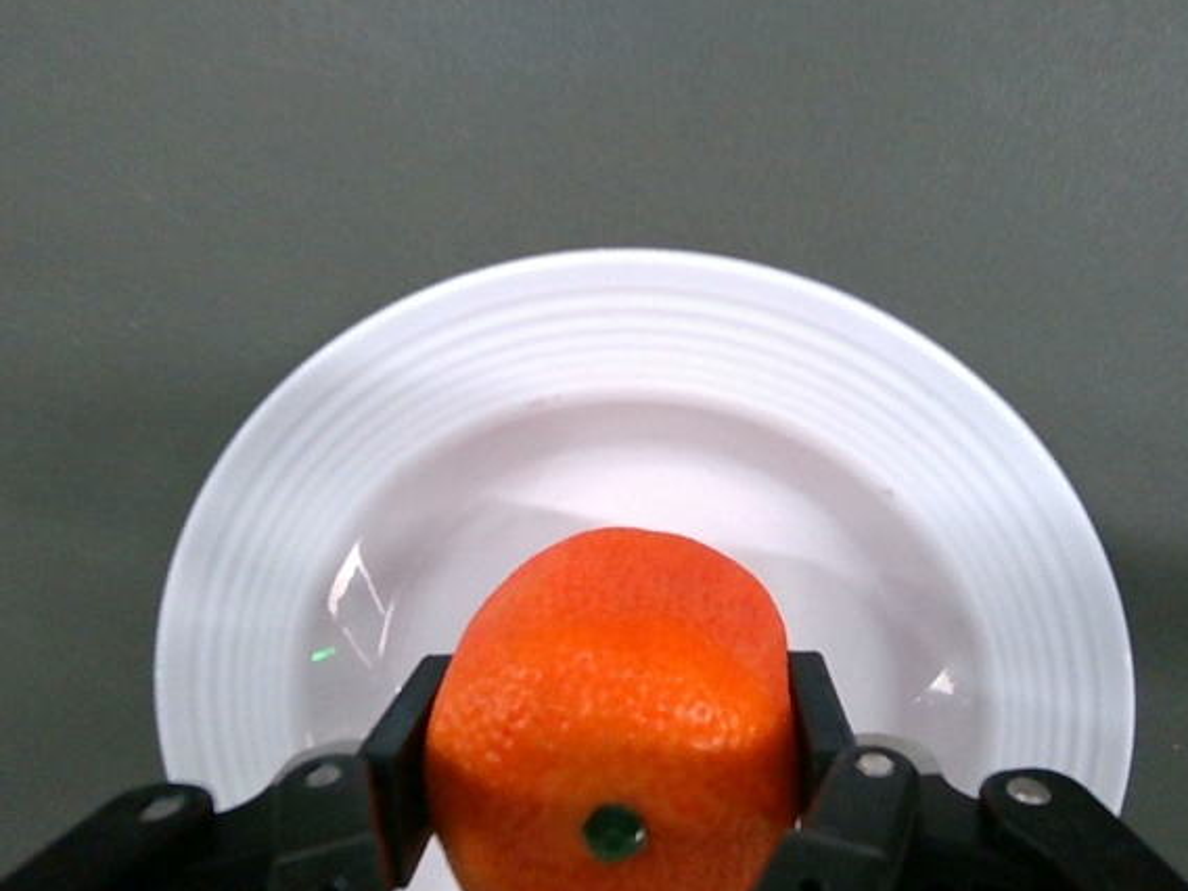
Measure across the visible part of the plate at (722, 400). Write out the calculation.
Physical size ≈ 19.7 cm
Edges: (185, 527), (1093, 529)
Size in the image = √((1093 − 185)² + (529 − 527)²) = 908 px
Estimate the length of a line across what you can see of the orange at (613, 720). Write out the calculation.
Physical size ≈ 5.6 cm
Edges: (431, 720), (791, 720)
Size in the image = 791 − 431 = 360 px
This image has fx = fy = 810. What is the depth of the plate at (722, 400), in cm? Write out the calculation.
Distance = focal length × physical size / size in the image = 810 × 19.7 / 908 = 17.6 cm
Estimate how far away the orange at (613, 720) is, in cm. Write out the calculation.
Distance = focal length × physical size / size in the image = 810 × 5.6 / 360 = 12.6 cm
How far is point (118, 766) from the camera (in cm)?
23.1
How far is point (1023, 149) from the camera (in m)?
0.19
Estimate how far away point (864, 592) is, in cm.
19.5
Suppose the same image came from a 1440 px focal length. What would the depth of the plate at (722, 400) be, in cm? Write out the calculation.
Distance = focal length × physical size / size in the image = 1440 × 19.7 / 908 = 31.2 cm
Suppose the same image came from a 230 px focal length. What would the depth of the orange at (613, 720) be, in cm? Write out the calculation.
Distance = focal length × physical size / size in the image = 230 × 5.6 / 360 = 3.6 cm
